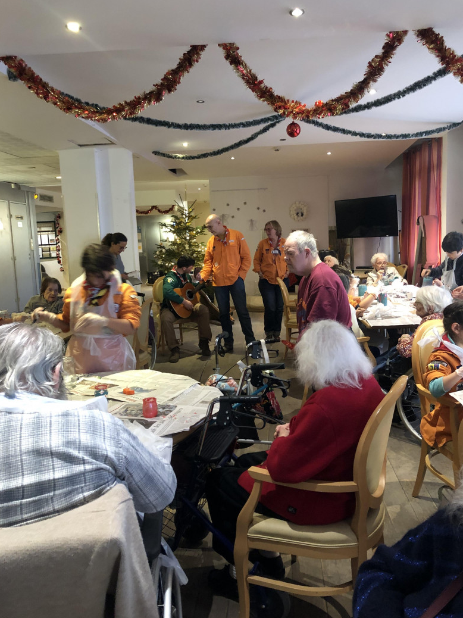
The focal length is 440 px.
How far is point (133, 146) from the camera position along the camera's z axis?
21.2 ft

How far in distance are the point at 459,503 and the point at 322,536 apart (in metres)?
0.74

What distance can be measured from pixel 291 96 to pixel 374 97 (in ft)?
2.93

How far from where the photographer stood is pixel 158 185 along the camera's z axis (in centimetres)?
1192

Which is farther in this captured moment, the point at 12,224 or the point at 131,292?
the point at 12,224

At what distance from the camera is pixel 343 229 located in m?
9.86

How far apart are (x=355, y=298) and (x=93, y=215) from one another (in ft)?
13.2

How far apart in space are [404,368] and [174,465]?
87.2 inches

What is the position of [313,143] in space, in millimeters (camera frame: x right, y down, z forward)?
(1277, -2587, 6801)

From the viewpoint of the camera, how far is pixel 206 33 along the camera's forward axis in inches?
119

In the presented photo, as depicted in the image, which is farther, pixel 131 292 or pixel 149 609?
pixel 131 292

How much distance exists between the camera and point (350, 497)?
1.56m

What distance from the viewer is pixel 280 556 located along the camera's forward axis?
6.05 ft

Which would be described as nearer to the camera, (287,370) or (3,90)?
(3,90)

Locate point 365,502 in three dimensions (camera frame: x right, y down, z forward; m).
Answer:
(0.45, 0.65, 1.48)

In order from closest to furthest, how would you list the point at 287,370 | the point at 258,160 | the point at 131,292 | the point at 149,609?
the point at 149,609 → the point at 131,292 → the point at 287,370 → the point at 258,160

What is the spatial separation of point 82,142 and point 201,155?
1.99 m

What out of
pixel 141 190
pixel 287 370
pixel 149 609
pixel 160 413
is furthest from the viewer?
pixel 141 190

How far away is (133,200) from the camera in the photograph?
6878 millimetres

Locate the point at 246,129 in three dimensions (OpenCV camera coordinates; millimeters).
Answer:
(199, -2355, 5717)

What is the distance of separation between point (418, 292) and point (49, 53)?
3280mm

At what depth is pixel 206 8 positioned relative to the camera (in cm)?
268

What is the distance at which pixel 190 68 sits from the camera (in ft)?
11.2
